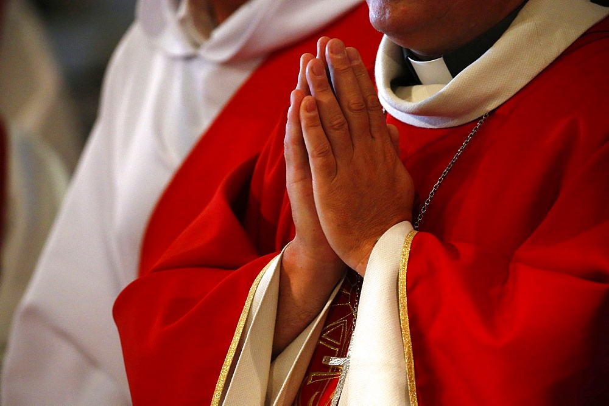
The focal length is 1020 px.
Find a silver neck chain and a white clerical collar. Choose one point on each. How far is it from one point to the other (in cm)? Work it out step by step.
Silver neck chain: at (447, 171), depth ≈ 82.2 cm
White clerical collar: at (432, 71), depth ≈ 85.7 cm
Gap across the image ≈ 8.6 cm
Depth gap = 85.7 - 82.2 = 3.5 cm
Straight-line distance = √(gap across the image² + depth gap²) = √(8.6² + 3.5²) = 9.3 cm
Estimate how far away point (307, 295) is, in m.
0.825
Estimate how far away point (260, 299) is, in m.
0.817
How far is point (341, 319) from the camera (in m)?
0.833
